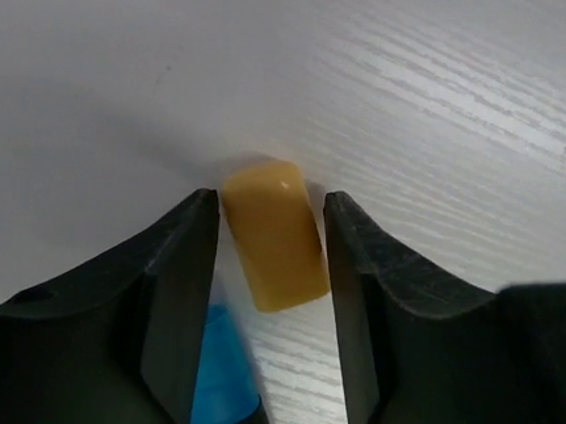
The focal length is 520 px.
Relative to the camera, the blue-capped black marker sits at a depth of 0.144 metres.
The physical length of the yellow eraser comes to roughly 0.040 metres.
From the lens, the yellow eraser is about 0.137 metres away.
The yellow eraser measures 0.022 metres across.
